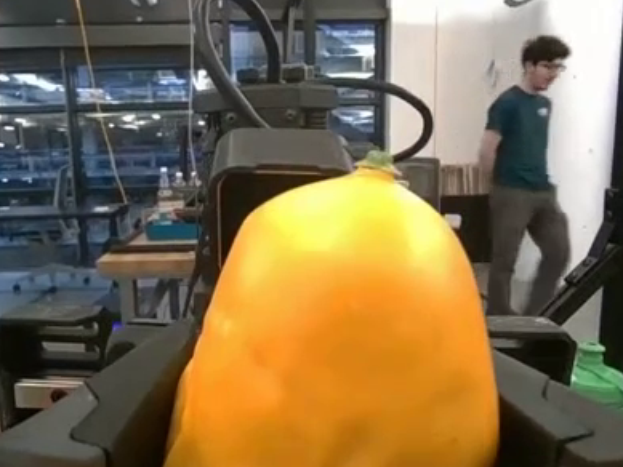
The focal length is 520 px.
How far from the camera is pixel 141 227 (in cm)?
227.7

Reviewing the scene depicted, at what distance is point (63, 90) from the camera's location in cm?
417.8

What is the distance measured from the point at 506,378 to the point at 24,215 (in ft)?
14.952

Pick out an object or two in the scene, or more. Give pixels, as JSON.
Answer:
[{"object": "person", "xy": [527, 181]}]

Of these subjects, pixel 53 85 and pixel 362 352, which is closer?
pixel 362 352

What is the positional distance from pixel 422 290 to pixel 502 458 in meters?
0.027

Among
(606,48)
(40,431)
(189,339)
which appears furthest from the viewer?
(606,48)

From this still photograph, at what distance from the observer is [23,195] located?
4218 mm

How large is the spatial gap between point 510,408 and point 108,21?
4765 millimetres

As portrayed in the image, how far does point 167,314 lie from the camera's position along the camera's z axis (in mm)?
2680

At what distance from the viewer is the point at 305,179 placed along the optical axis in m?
0.171

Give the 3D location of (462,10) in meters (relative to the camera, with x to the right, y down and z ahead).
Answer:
(1.251, -1.880, 4.566)

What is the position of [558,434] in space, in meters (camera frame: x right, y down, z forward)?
(0.029, 0.024, 0.064)

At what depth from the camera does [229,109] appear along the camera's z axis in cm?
22.6

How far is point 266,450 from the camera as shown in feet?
0.210

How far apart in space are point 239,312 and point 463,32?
196.96 inches

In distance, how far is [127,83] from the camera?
427.6 cm

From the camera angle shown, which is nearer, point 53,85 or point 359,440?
point 359,440
